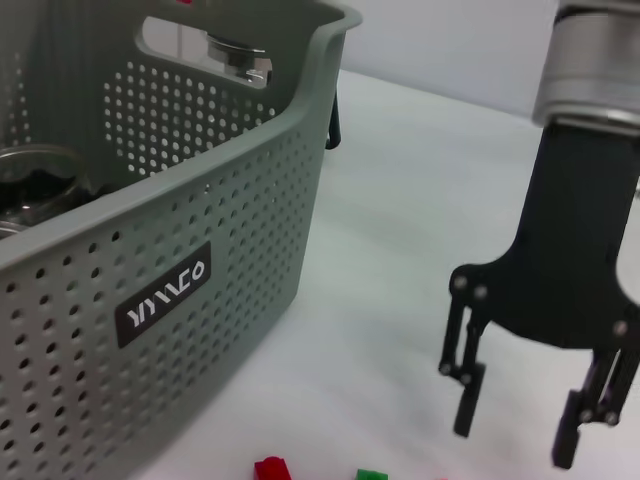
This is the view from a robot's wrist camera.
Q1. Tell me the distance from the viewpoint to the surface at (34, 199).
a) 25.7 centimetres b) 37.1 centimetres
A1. b) 37.1 centimetres

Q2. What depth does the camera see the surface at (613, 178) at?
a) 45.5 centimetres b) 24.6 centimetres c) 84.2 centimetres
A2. b) 24.6 centimetres

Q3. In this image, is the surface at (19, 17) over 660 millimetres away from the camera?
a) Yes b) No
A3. b) No

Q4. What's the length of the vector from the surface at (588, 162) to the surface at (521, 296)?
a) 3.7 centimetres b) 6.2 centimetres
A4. b) 6.2 centimetres

